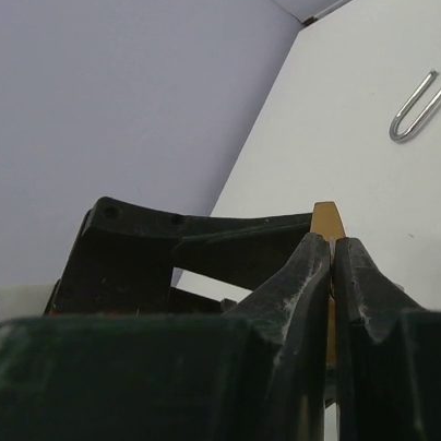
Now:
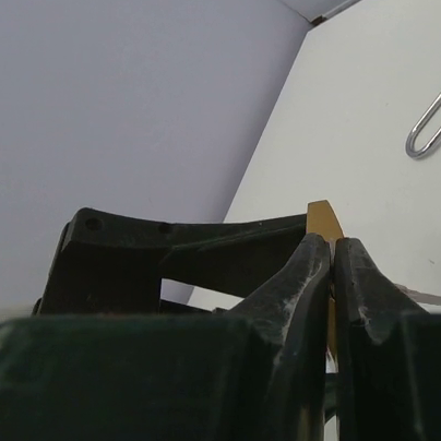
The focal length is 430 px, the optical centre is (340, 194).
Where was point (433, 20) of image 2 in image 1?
[419, 15]
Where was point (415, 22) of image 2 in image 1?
[401, 18]
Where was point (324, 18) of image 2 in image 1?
[315, 18]
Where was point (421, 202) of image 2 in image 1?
[403, 182]
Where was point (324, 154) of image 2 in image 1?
[312, 144]
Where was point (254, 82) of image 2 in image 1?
[246, 79]
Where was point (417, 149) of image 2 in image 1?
[400, 132]
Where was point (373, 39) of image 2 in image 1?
[362, 36]
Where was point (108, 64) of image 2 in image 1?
[101, 55]
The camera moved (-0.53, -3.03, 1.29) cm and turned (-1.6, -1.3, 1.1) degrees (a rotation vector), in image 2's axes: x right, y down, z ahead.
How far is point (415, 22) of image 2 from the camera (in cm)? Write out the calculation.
Same point in image 1: (401, 18)
Lens distortion: small
Without the rotation = (401, 18) rotated by (1.6, 1.3, -1.1) degrees = (408, 2)
Disparity in y = 2 - 22 = -20 px
Pixels from centre = 2 - 194 = -192 px
Depth = (focal length * move down - pixels from centre * move ahead) / disparity = (430 * (-3.03) - (-192) * 1.29) / (-20) = (-1302.9 - (-247.68)) / (-20) = -1055.22 / (-20) = 52.8 cm
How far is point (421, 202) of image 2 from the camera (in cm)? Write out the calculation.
Same point in image 1: (403, 182)
Lens distortion: small
Without the rotation = (403, 182) rotated by (1.6, 1.3, -1.1) degrees = (413, 169)
Disparity in y = 169 - 202 = -33 px
Pixels from centre = 169 - 194 = -25 px
Depth = (focal length * move down - pixels from centre * move ahead) / disparity = (430 * (-3.03) - (-25) * 1.29) / (-33) = (-1302.9 - (-32.25)) / (-33) = -1270.65 / (-33) = 38.5 cm
